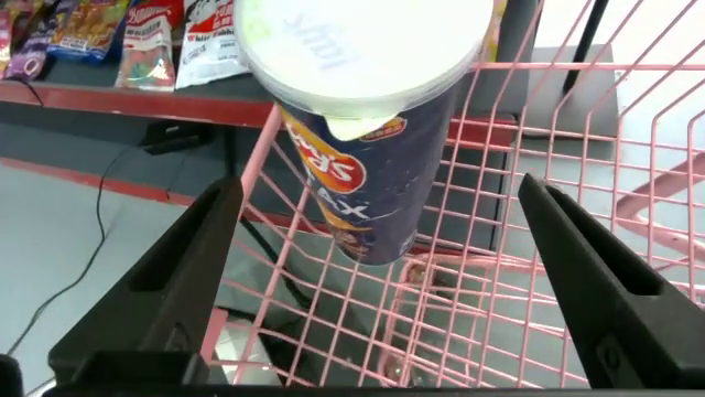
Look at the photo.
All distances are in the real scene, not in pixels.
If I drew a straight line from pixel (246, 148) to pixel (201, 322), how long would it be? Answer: About 92.4 centimetres.
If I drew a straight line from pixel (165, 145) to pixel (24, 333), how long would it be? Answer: About 75.7 centimetres.
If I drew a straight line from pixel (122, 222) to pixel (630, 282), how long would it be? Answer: About 131.3 centimetres.
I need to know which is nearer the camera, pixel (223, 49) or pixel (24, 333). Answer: Pixel (223, 49).
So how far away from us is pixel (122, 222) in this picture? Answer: About 113.4 centimetres.
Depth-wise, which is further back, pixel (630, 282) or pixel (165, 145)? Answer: Pixel (165, 145).
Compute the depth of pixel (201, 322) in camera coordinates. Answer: About 9.0 centimetres.
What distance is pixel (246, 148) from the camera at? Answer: About 96.5 centimetres.
